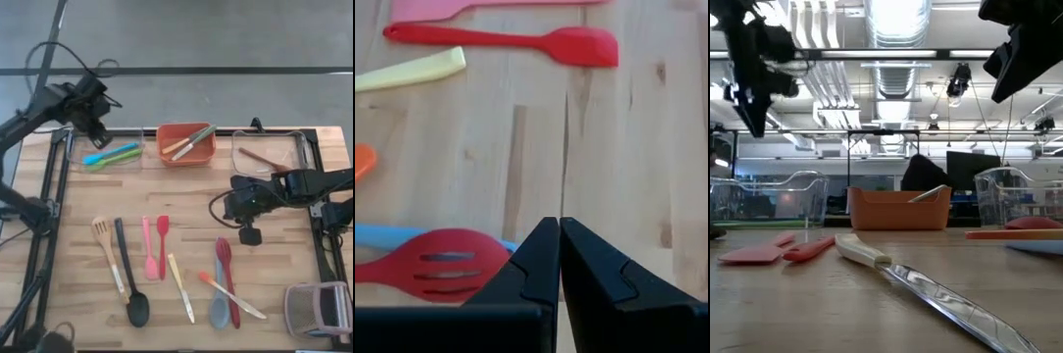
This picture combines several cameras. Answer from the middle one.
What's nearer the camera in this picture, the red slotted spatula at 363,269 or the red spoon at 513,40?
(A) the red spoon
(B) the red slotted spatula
B
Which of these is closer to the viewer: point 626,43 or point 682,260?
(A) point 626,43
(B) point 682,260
B
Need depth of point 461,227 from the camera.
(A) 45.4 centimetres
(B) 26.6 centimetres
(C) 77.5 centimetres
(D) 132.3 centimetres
B
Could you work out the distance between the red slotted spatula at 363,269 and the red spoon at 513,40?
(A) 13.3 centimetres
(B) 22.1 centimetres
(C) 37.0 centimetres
B
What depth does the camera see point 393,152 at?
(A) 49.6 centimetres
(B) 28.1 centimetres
B
